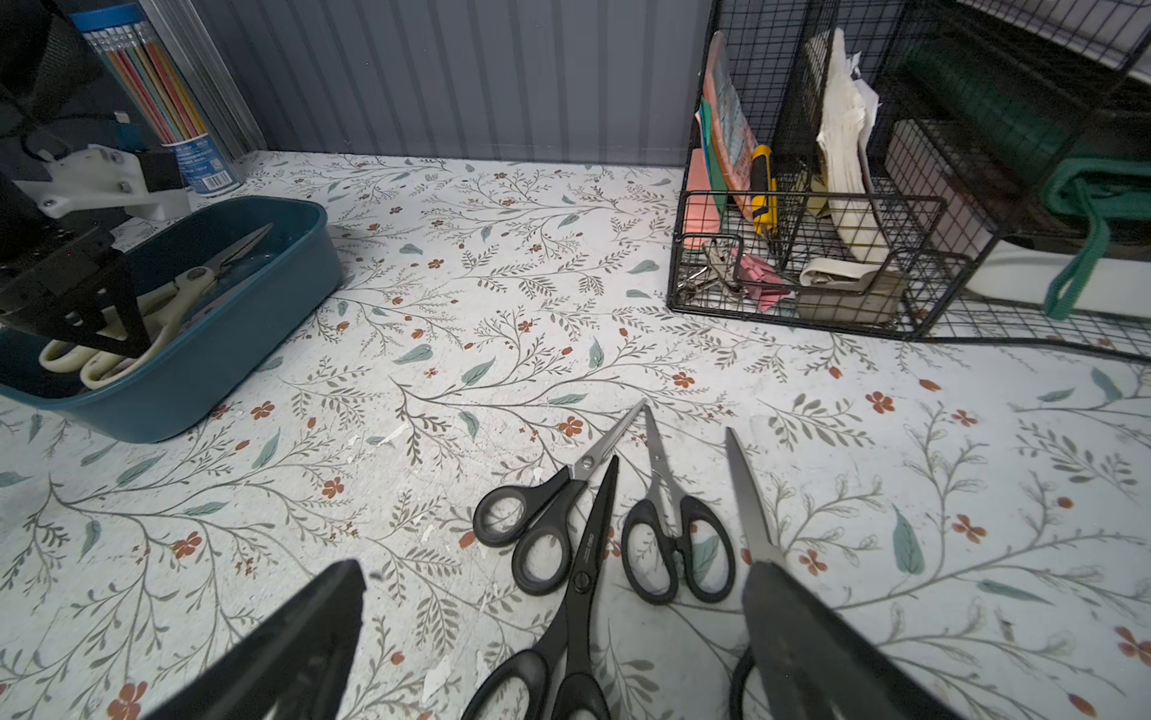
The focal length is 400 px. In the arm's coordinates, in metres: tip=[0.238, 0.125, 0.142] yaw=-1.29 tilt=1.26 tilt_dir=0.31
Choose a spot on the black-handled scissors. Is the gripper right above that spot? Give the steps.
Black-handled scissors: at (533, 663)
Spot straight below the gripper: (586, 685)
Error right in the image ~ -0.025 m
Error up in the image ~ 0.008 m
Image right, in the arm's axes = (cos(yaw), sin(yaw)) = (cos(-1.29), sin(-1.29)) = (0.277, -0.961)
Image up, in the arm's axes = (-sin(yaw), cos(yaw)) = (0.961, 0.277)
Move = error right * image right + error up * image up = -0.025 * (0.277, -0.961) + 0.008 * (0.961, 0.277) = (0.001, 0.026) m
Goal = tip + move = (0.238, 0.125) + (0.001, 0.026) = (0.239, 0.151) m
Distance to move = sqrt(0.001**2 + 0.026**2) = 0.026 m
Lined up (within 0.02 m)? 0.026 >= 0.02, so no
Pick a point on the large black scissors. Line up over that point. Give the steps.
Large black scissors: at (545, 501)
Spot straight below the gripper: (586, 685)
Error right in the image ~ -0.021 m
Error up in the image ~ 0.083 m
Image right, in the arm's axes = (cos(yaw), sin(yaw)) = (cos(-1.29), sin(-1.29)) = (0.277, -0.961)
Image up, in the arm's axes = (-sin(yaw), cos(yaw)) = (0.961, 0.277)
Move = error right * image right + error up * image up = -0.021 * (0.277, -0.961) + 0.083 * (0.961, 0.277) = (0.074, 0.043) m
Goal = tip + move = (0.238, 0.125) + (0.074, 0.043) = (0.312, 0.168) m
Distance to move = sqrt(0.074**2 + 0.043**2) = 0.086 m
Already lined up (within 0.02 m)? 0.086 >= 0.02, so no
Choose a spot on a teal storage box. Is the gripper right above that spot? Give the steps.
Teal storage box: at (153, 403)
Spot straight below the gripper: (586, 685)
Error right in the image ~ -0.289 m
Error up in the image ~ 0.139 m
Image right, in the arm's axes = (cos(yaw), sin(yaw)) = (cos(-1.29), sin(-1.29)) = (0.277, -0.961)
Image up, in the arm's axes = (-sin(yaw), cos(yaw)) = (0.961, 0.277)
Move = error right * image right + error up * image up = -0.289 * (0.277, -0.961) + 0.139 * (0.961, 0.277) = (0.054, 0.316) m
Goal = tip + move = (0.238, 0.125) + (0.054, 0.316) = (0.292, 0.441) m
Distance to move = sqrt(0.054**2 + 0.316**2) = 0.321 m
Lined up (within 0.02 m)? 0.321 >= 0.02, so no
